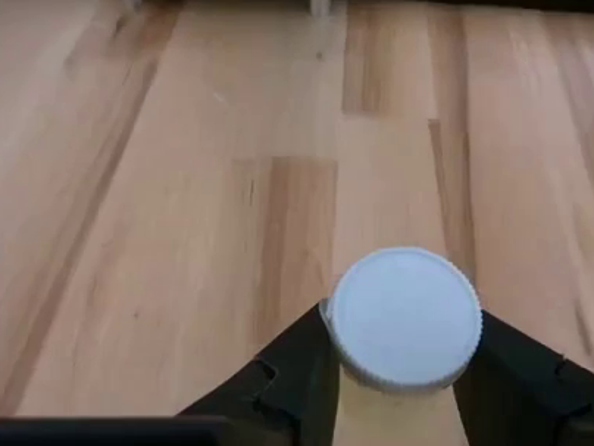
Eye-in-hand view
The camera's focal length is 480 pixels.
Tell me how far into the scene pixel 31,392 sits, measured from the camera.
The depth is 156mm.
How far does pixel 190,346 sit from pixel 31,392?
I'd say 48mm.
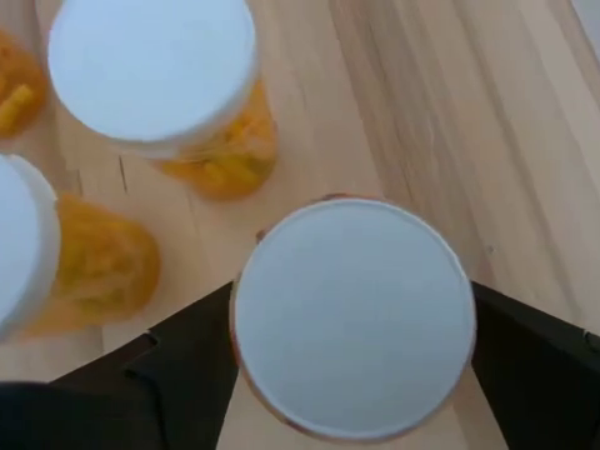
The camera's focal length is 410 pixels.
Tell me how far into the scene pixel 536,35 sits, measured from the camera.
The depth is 151mm.
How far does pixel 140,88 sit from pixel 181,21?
I'd say 17mm.
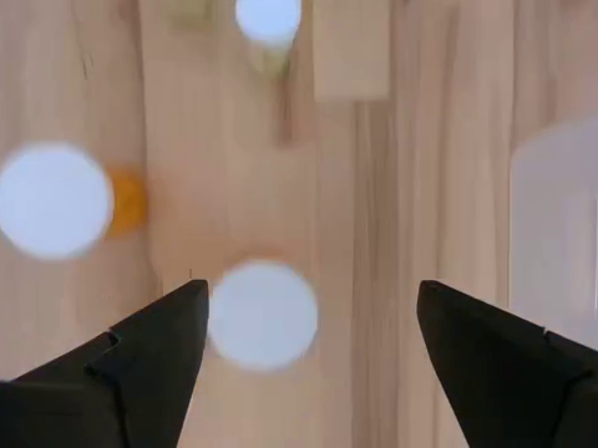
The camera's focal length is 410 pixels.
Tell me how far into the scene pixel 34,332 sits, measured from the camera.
The depth is 219mm.
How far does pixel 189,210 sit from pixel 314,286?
I'd say 82mm.
